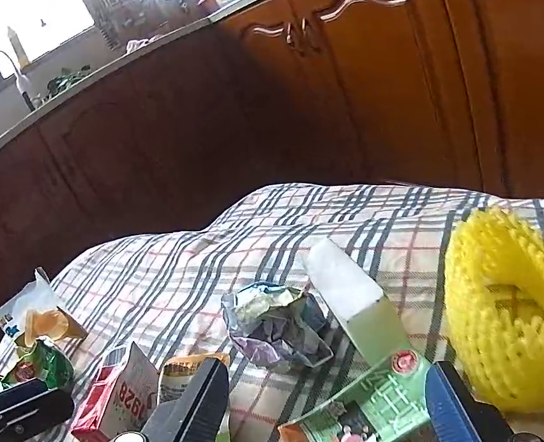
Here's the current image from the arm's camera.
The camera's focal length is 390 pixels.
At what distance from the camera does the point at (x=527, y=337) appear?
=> In this image, the depth of the point at (x=527, y=337) is roughly 130 millimetres.
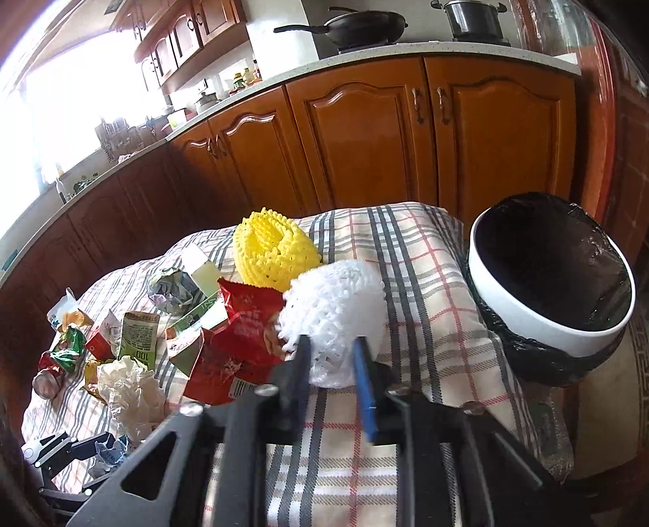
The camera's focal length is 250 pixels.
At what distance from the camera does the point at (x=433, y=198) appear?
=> In this image, the depth of the point at (x=433, y=198) is roughly 706 millimetres.
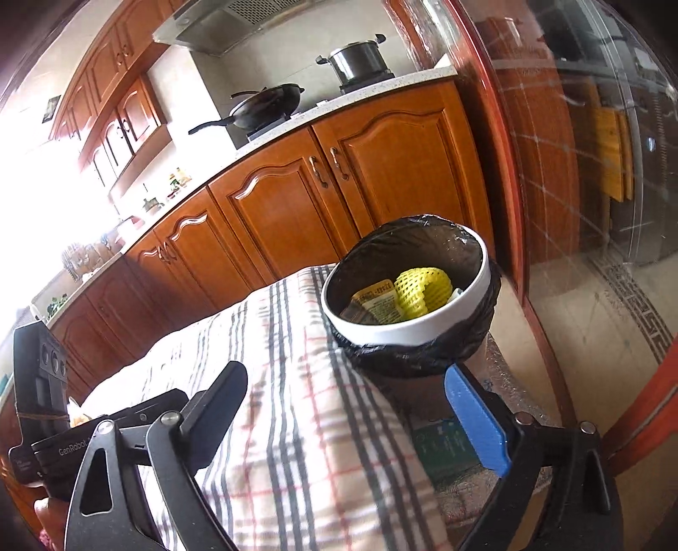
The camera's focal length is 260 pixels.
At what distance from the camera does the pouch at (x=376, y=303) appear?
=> In this image, the depth of the pouch at (x=376, y=303) is roughly 318 millimetres.
